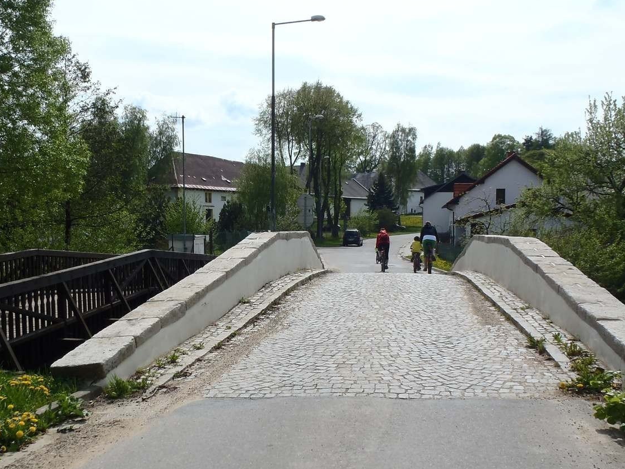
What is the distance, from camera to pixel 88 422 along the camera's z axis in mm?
5890

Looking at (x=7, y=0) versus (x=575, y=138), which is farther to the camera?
(x=575, y=138)

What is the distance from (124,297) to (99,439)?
6.45m

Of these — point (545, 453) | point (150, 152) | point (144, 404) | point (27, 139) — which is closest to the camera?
point (545, 453)

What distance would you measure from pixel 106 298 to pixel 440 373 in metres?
6.27

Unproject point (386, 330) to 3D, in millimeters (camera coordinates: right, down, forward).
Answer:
(963, 1259, 9519)

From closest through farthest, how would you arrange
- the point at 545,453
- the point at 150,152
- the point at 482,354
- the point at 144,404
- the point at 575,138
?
the point at 545,453
the point at 144,404
the point at 482,354
the point at 575,138
the point at 150,152

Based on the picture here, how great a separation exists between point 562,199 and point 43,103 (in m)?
25.5

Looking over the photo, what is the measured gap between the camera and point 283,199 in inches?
2364

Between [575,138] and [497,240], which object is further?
[575,138]

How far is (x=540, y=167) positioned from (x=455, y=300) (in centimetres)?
2413

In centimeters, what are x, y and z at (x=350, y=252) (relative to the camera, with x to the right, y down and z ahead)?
(284, 138, 5513)

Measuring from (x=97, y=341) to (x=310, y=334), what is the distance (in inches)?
117

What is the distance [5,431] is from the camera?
206 inches

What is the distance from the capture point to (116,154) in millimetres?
27086

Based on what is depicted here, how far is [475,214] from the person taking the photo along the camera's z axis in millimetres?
41844

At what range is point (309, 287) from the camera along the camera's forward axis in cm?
1407

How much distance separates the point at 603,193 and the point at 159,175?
4742 centimetres

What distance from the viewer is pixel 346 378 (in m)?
7.11

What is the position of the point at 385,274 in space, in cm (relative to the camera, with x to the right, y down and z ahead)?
(170, 95, 1713)

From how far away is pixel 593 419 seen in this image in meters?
5.88

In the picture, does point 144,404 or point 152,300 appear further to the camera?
point 152,300

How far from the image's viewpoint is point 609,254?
23.4m
